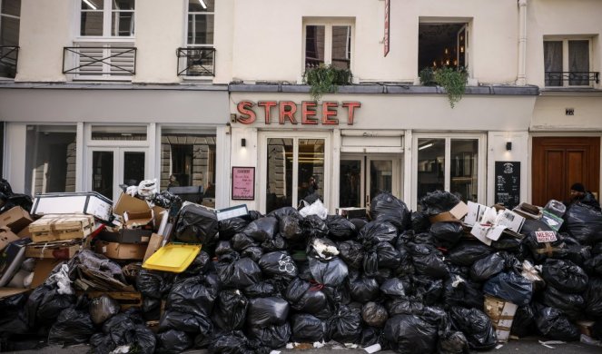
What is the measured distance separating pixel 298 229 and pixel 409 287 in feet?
4.97

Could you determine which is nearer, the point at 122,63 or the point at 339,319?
the point at 339,319

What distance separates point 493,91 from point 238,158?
539cm

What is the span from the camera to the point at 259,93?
27.3 feet

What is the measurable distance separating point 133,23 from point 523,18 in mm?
8257

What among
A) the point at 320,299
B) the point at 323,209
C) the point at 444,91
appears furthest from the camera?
the point at 444,91

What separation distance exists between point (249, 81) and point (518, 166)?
5.87 metres

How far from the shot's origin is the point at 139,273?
15.7ft

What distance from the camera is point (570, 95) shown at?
8312mm

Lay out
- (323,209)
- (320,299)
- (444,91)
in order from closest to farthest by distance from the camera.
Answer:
(320,299) → (323,209) → (444,91)

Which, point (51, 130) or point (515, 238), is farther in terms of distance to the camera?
point (51, 130)

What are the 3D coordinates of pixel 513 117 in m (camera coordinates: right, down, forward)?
(4.36, -1.22, 8.38)

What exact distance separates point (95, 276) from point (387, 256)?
11.2ft

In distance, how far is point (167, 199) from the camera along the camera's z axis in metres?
5.93

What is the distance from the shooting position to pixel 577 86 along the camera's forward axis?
28.3 ft

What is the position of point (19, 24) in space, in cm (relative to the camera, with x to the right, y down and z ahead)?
(-627, -341, 909)

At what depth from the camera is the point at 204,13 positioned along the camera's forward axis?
8.96 meters

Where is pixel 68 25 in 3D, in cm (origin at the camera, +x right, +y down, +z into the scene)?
(-499, -325, 876)

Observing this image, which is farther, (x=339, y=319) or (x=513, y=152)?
(x=513, y=152)

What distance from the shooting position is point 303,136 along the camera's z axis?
8703 millimetres

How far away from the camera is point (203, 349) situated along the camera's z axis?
4.52 meters

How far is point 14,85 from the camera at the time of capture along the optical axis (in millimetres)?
8484

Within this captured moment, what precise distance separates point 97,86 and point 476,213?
299 inches
